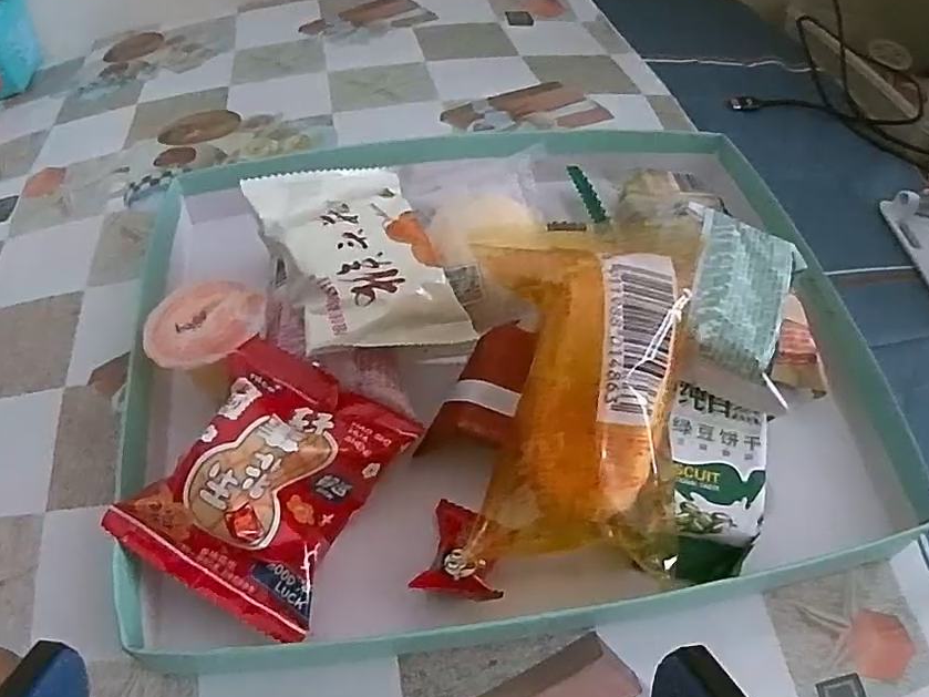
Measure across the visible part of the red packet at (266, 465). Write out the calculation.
True size ~ 8.3 cm
Endpoints: (196, 591), (321, 370)
Size in pixels = sqrt((321 - 196)**2 + (591 - 370)**2) = 254 px
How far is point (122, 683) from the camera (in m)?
0.214
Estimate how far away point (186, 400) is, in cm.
26.8
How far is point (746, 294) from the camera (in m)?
0.204
